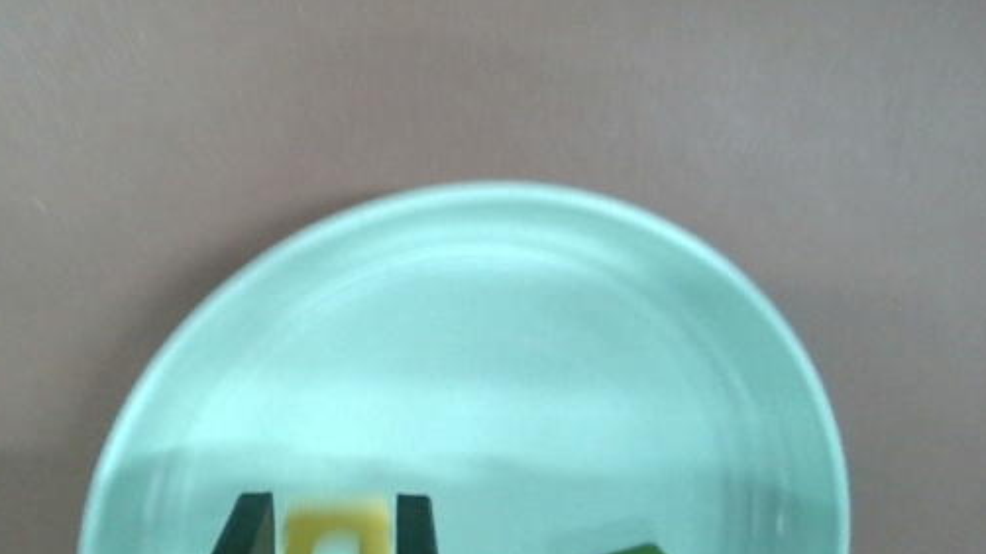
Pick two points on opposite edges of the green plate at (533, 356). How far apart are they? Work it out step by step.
Actual span ≈ 18.1 cm
Opposite edges: (144, 375), (844, 483)
Span in the image = sqrt((844 - 144)^2 + (483 - 375)^2) = 708 px
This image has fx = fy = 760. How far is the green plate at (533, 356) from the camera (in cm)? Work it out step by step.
Depth = focal length * actual span / span in the image = 760 * 18.1 / 708 = 19.4 cm
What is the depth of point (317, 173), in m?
0.198
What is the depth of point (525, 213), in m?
0.188
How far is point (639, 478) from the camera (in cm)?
21.5
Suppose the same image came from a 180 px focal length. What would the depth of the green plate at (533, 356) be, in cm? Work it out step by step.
Depth = focal length * actual span / span in the image = 180 * 18.1 / 708 = 4.6 cm
